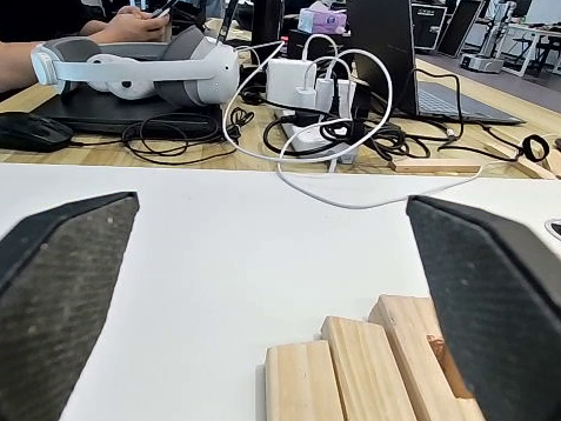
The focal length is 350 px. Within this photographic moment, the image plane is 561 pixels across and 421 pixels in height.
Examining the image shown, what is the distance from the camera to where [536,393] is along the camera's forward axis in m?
0.054

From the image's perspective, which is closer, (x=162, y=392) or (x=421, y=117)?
(x=162, y=392)

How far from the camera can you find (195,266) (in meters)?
0.275

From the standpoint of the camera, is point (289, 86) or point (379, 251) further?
point (289, 86)

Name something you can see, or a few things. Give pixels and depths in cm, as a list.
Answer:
- mouse (13, 131): 39.6 cm
- white headset (134, 67): 46.6 cm

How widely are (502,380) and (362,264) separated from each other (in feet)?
0.799

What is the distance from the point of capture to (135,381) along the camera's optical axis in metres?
0.196

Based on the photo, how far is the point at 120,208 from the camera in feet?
0.274

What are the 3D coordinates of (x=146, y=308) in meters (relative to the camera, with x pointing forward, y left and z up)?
(0.236, 0.088, -0.064)

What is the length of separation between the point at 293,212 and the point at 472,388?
0.287 m

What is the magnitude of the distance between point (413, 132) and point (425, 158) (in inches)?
5.14

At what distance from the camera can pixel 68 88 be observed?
1.654 feet

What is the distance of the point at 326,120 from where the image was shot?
0.499m

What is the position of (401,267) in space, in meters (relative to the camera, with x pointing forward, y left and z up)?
(0.304, -0.102, -0.047)

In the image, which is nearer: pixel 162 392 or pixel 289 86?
pixel 162 392

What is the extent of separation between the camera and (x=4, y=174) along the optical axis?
34.5cm

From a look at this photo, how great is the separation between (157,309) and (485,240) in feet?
0.708

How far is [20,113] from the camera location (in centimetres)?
41.8
